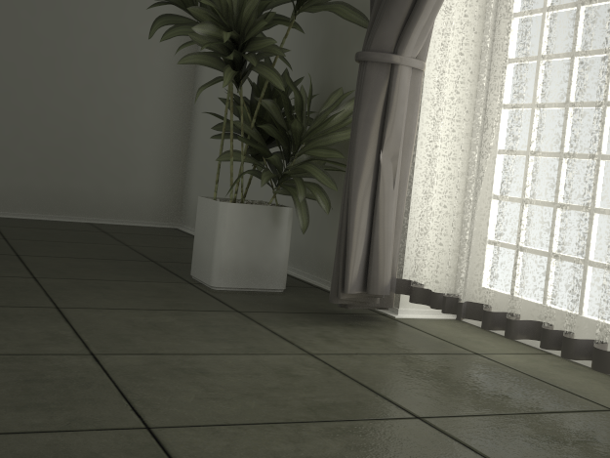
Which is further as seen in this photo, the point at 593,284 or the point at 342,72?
the point at 342,72

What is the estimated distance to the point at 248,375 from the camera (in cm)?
218

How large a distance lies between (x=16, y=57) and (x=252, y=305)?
10.1 feet

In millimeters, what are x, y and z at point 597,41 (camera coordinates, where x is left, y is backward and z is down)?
(-794, -2311, -508)

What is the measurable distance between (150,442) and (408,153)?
1.73 meters

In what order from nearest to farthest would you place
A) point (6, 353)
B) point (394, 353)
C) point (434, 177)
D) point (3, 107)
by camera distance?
point (6, 353), point (394, 353), point (434, 177), point (3, 107)

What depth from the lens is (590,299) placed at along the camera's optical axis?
89.8 inches

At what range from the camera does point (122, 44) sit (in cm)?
569

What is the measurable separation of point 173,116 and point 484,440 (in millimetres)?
4423

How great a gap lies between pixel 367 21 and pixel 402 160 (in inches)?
22.2

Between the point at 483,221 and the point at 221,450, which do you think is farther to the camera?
the point at 483,221

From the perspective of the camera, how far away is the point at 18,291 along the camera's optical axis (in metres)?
3.00

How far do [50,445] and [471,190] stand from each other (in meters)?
1.69

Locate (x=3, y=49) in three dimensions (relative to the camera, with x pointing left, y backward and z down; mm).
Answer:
(1890, -5397, -1126)

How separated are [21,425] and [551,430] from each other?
3.75 feet

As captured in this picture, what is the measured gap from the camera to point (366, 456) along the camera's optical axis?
1.66 m

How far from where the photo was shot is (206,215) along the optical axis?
358cm

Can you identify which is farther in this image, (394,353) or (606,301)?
(394,353)

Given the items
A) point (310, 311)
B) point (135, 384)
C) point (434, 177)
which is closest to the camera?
point (135, 384)

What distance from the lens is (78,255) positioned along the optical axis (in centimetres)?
407

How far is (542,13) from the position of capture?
2.54 metres

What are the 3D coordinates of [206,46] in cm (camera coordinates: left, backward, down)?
(36, -318, -68)

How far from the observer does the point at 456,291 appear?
2.84m
